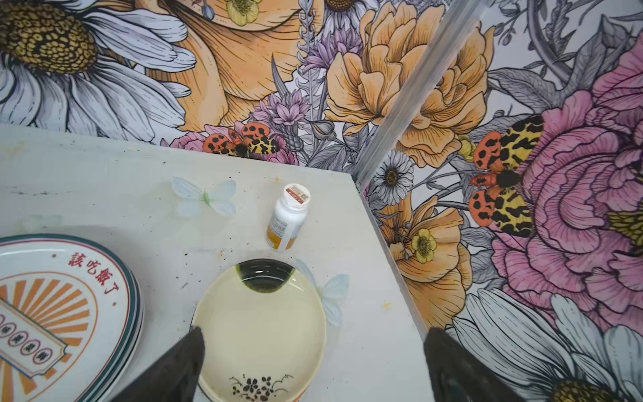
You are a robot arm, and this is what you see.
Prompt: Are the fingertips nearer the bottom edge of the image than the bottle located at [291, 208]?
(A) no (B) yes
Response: (B)

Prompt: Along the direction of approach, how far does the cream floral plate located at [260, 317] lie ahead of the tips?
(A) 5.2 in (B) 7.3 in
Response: (A)

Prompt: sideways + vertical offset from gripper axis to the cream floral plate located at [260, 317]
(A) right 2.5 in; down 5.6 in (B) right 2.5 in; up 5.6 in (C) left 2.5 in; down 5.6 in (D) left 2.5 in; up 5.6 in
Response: (C)

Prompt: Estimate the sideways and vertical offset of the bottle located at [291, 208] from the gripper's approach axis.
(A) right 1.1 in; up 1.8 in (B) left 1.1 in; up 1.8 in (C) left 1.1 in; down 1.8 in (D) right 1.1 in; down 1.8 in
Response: (C)

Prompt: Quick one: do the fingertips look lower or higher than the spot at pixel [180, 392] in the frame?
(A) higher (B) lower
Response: (A)

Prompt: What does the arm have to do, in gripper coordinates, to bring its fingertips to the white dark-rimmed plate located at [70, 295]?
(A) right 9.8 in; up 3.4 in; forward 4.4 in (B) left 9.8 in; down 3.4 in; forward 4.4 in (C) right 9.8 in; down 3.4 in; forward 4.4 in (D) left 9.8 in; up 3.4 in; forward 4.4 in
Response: (B)

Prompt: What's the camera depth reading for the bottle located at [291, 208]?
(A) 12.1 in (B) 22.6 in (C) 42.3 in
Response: (A)

